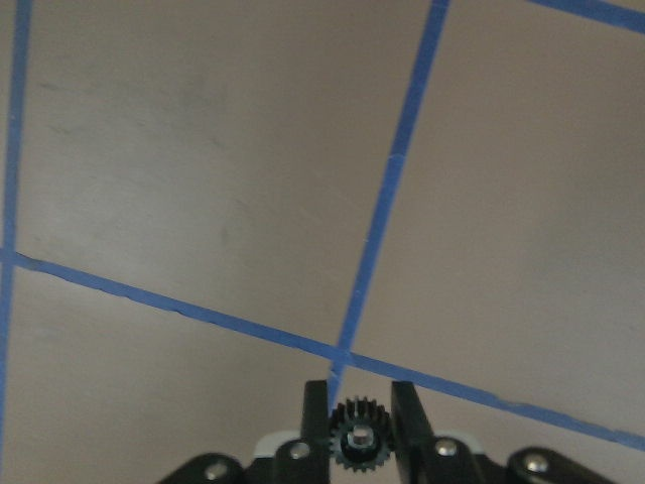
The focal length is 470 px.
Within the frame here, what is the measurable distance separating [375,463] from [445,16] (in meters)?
0.229

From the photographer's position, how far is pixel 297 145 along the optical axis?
284mm

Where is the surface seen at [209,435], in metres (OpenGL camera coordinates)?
(-0.085, -0.141, -0.343)

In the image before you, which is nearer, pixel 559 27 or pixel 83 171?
pixel 559 27

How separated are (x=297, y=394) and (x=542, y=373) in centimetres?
16.3

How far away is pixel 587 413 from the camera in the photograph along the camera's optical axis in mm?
309

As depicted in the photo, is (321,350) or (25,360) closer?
(321,350)

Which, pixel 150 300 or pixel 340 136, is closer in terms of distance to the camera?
pixel 340 136

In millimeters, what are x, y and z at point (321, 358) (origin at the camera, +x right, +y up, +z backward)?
(-2, -79, -318)

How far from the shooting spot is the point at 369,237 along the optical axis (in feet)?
0.964

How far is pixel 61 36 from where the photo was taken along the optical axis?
282 mm

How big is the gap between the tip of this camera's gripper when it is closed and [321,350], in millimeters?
158

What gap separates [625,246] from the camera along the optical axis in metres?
0.279

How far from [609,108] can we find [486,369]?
0.570ft

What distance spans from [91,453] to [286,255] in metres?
0.225

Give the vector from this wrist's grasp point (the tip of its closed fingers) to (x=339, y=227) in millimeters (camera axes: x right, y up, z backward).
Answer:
(-3, 67, -134)

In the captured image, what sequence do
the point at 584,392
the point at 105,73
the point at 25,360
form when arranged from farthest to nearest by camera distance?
the point at 25,360
the point at 584,392
the point at 105,73

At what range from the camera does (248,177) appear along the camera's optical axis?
292 mm

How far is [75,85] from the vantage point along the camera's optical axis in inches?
11.37

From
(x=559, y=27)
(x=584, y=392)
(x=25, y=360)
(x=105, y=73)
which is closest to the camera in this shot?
(x=559, y=27)

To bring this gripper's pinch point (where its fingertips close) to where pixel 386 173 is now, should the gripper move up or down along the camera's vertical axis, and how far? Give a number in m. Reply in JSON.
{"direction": "up", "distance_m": 0.099}

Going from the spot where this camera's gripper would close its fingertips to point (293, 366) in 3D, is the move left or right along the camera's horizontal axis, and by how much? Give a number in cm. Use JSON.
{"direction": "left", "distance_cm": 3.3}

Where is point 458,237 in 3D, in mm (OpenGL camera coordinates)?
(82, 3, -288)

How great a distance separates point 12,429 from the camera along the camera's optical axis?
36.1 cm

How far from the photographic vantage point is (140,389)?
340 mm

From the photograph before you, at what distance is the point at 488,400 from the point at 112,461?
0.928 ft
